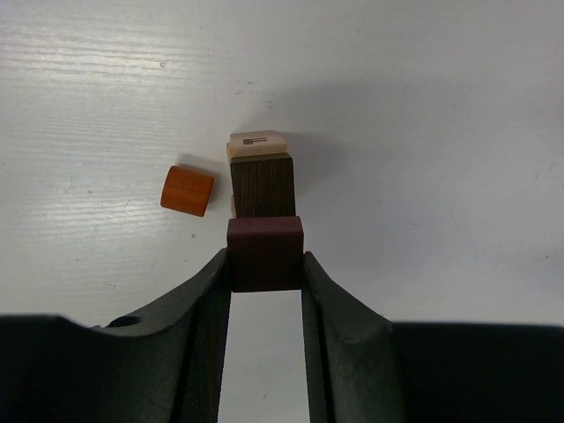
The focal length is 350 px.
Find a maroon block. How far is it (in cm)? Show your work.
Location: (265, 246)
Endpoints: (229, 255), (302, 252)
Size in pixels = √((302 − 229)² + (255 − 252)²) = 73 px
Real size ≈ 2.8 cm
Distance from the camera = focal length × real size ÷ size in pixels = 350 × 2.8 ÷ 73 = 13.4 cm
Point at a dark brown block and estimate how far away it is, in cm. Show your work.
Location: (263, 178)
Endpoints: (232, 187), (294, 184)
Size in pixels = √((294 − 232)² + (187 − 184)²) = 62 px
Real size ≈ 3.0 cm
Distance from the camera = focal length × real size ÷ size in pixels = 350 × 3.0 ÷ 62 = 16.9 cm
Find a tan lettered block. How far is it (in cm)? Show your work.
Location: (261, 143)
Endpoints: (228, 147), (284, 140)
Size in pixels = √((284 − 228)² + (147 − 140)²) = 56 px
Real size ≈ 3.0 cm
Distance from the camera = focal length × real size ÷ size in pixels = 350 × 3.0 ÷ 56 = 18.8 cm
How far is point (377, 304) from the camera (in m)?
0.310
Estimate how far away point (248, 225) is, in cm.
13.6
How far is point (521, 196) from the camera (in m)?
0.291
